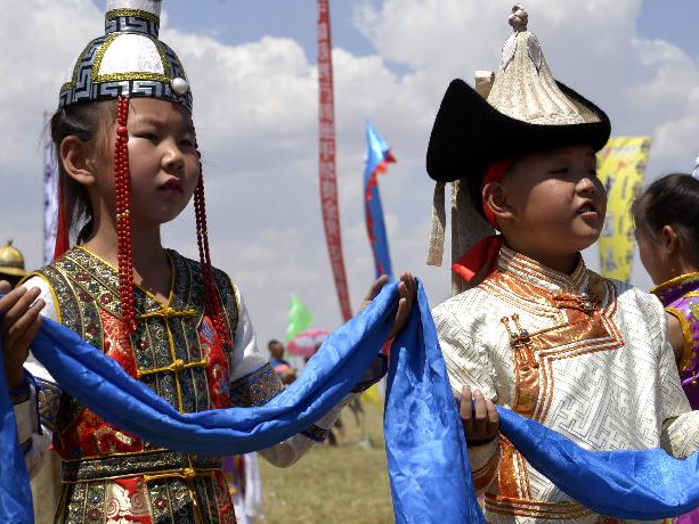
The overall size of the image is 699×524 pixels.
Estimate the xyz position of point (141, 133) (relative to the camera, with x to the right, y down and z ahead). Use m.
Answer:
(-0.54, -0.33, 2.83)

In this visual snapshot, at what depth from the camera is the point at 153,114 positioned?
2.85 meters

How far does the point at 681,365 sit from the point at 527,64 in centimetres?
116

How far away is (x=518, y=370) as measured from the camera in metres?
3.05

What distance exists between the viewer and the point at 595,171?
3288 mm

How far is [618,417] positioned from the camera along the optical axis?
10.1ft

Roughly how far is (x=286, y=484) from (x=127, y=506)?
12930 mm

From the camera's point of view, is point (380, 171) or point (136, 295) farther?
point (380, 171)

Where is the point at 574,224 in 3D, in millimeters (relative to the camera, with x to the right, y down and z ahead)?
(648, -107, 3139)

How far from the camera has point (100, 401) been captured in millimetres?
2488

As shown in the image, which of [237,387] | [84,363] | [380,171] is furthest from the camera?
[380,171]

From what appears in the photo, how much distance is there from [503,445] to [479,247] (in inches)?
26.0

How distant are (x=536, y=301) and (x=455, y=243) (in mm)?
473

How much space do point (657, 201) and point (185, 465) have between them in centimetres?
260

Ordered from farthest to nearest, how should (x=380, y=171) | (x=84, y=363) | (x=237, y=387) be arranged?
(x=380, y=171) → (x=237, y=387) → (x=84, y=363)

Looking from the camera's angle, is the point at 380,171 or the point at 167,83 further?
the point at 380,171

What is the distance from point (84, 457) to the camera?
2667mm

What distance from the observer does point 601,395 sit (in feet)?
10.0

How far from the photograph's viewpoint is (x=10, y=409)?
2435mm

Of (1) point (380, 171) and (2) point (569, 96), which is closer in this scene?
(2) point (569, 96)

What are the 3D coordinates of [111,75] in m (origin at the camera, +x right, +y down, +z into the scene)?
(-0.63, -0.49, 2.88)

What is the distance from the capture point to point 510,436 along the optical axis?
286 cm

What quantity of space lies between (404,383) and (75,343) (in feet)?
2.70
